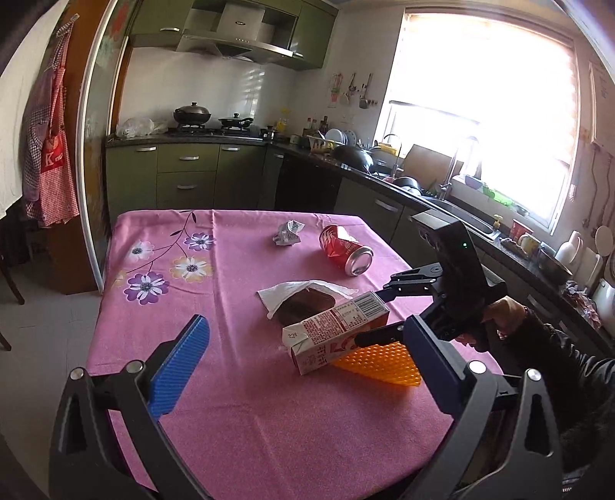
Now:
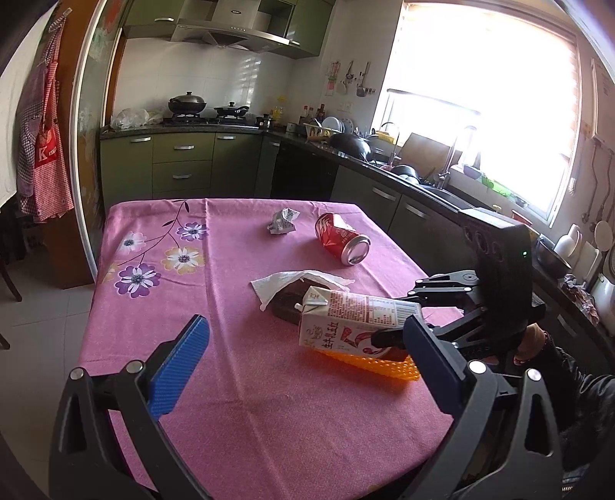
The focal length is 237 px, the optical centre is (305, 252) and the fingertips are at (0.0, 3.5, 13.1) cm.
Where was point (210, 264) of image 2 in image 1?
[217, 273]
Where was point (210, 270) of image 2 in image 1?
[217, 279]
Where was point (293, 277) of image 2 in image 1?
[299, 286]
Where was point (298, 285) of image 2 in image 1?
[304, 295]
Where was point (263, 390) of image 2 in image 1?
[270, 394]
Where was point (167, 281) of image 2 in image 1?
[176, 289]
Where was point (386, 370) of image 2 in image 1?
[388, 376]
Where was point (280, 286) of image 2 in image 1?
[286, 296]
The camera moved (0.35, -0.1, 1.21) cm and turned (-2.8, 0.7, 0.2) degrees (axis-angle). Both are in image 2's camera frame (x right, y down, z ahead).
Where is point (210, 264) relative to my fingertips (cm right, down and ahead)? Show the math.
In image 1: (217, 273)
Lens distortion: small
With the camera's turn undone = (217, 273) rotated by (2.8, -0.7, -0.2) degrees = (214, 262)
Disparity in x = 214 - 210 = 4 px, too small to triangulate
Estimated depth ~ 34.4 cm
Right of the camera ~ -14.7 cm
Down from the camera ~ 1.8 cm
From the fingertips = (right, down, depth) - fingertips = (-14.7, 1.8, 34.4) - (0.0, 3.5, 13.1) = (-14.7, -1.7, 21.3) cm
Is that point where the fingertips would close? no
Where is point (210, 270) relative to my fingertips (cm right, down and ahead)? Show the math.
In image 1: (217, 279)
Lens distortion: small
With the camera's turn undone = (217, 279) rotated by (2.8, -0.7, -0.2) degrees = (214, 268)
Disparity in x = 214 - 210 = 4 px, too small to triangulate
Estimated depth ~ 33.3 cm
Right of the camera ~ -14.2 cm
Down from the camera ~ 2.7 cm
From the fingertips = (right, down, depth) - fingertips = (-14.2, 2.7, 33.3) - (0.0, 3.5, 13.1) = (-14.2, -0.8, 20.2) cm
Is that point where the fingertips would close? no
